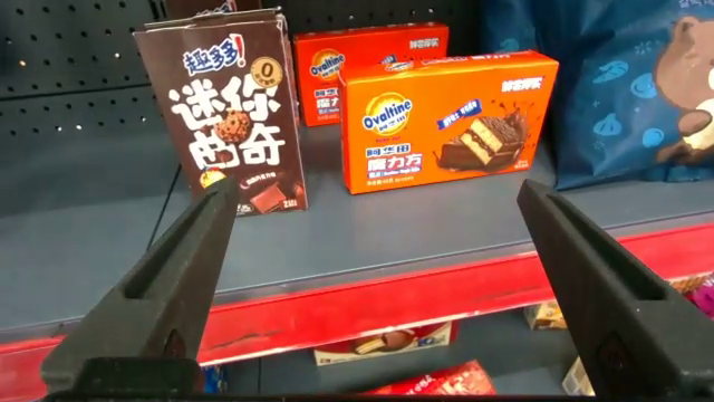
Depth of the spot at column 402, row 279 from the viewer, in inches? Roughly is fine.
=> Roughly 10 in.
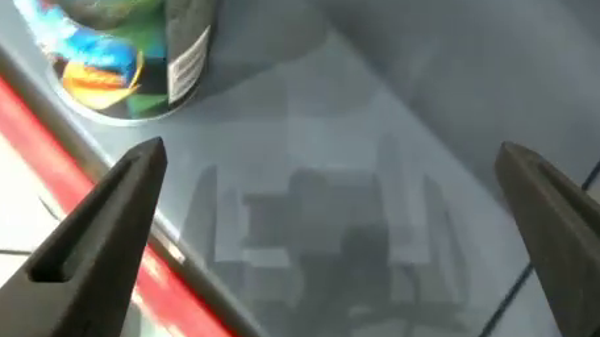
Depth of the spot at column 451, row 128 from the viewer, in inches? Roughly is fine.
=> Roughly 10 in.
